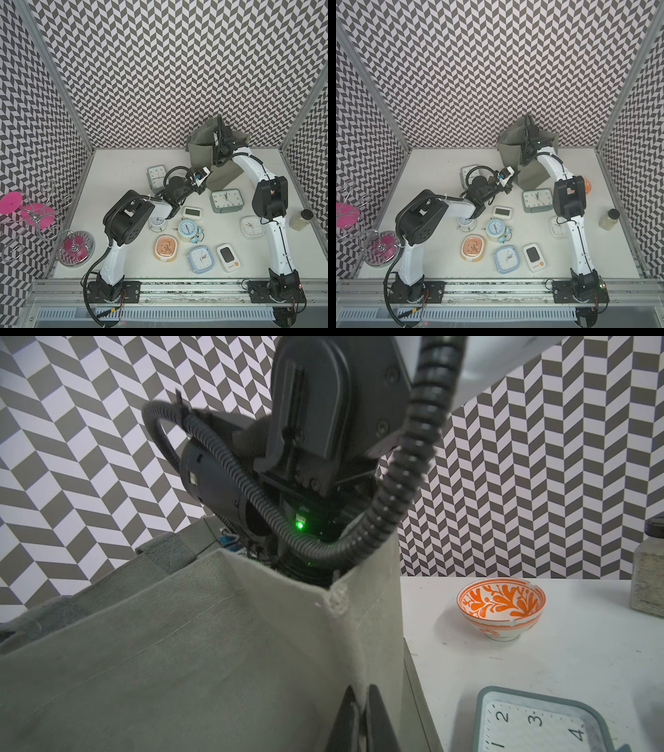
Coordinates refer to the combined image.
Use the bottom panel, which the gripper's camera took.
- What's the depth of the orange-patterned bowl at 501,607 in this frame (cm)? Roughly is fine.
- about 38 cm
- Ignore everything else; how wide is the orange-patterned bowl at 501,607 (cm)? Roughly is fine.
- about 11 cm
